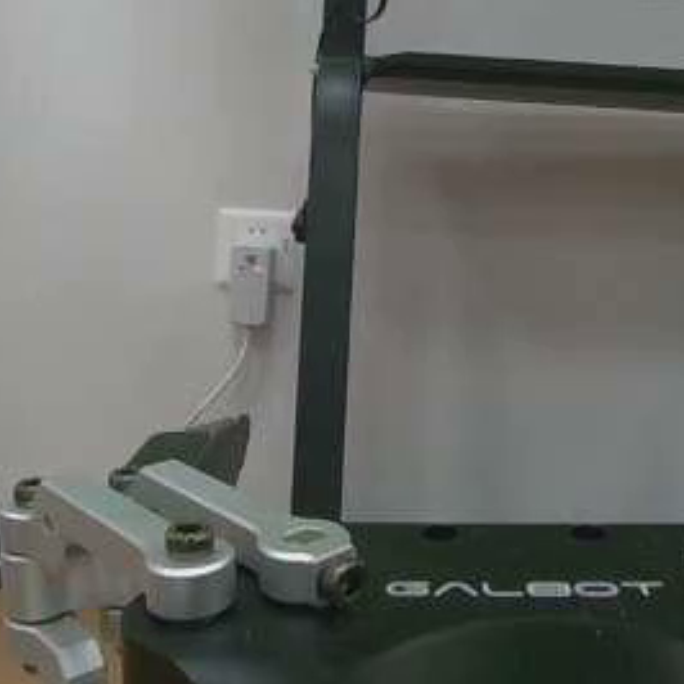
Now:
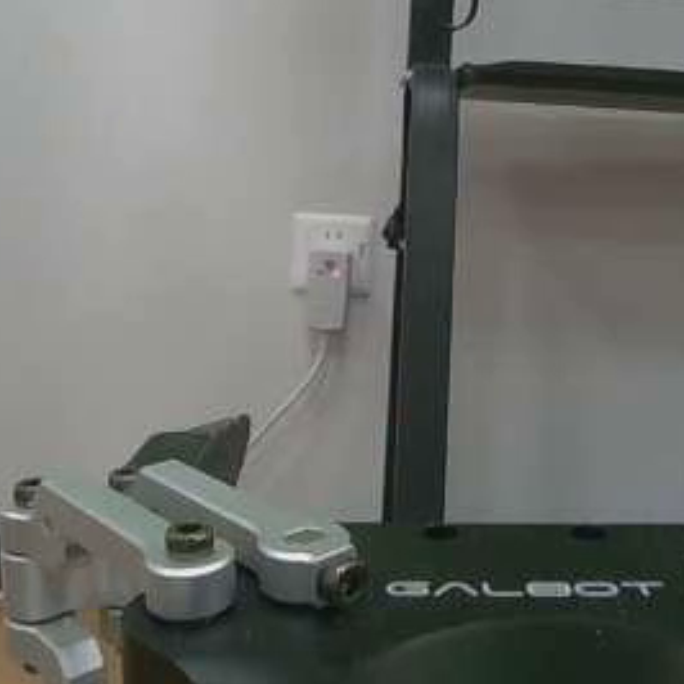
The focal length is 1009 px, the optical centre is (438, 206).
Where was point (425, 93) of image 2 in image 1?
[329, 86]
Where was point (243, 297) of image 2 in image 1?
[166, 292]
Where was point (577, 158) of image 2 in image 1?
[502, 153]
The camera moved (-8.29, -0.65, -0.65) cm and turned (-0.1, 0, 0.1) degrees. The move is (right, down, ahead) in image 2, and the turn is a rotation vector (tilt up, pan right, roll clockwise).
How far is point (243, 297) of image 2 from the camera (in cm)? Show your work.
In image 1: (166, 292)
Lens distortion: small
Corrected for the turn = (166, 292) rotated by (0.1, 0, -0.1) degrees = (166, 291)
Parallax in x = 166 - 243 = -77 px
Pixels from centre = 166 - 438 = -272 px
Depth = (focal length * move right - pixels from centre * move ahead) / parallax = (1009 * (-8.29) - (-272) * (-0.65)) / (-77) = (-8364.61 - 176.8) / (-77) = -8541.41 / (-77) = 110.9 cm
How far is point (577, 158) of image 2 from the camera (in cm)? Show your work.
In image 1: (502, 153)
Lens distortion: small
Corrected for the turn = (502, 153) rotated by (0.1, 0, -0.1) degrees = (502, 151)
Parallax in x = 502 - 577 = -75 px
Pixels from centre = 502 - 438 = 64 px
Depth = (focal length * move right - pixels from centre * move ahead) / parallax = (1009 * (-8.29) - 64 * (-0.65)) / (-75) = (-8364.61 - (-41.6)) / (-75) = -8323.01 / (-75) = 111.0 cm
